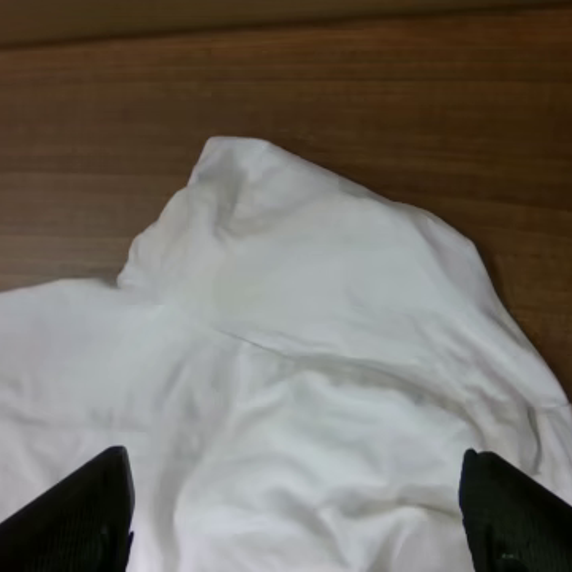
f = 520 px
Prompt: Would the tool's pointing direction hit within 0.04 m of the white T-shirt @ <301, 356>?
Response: No.

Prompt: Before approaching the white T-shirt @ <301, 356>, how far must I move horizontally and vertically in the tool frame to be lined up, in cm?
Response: 0.5 cm left, then 7.7 cm down.

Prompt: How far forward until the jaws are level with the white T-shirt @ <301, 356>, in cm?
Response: 16.1 cm.

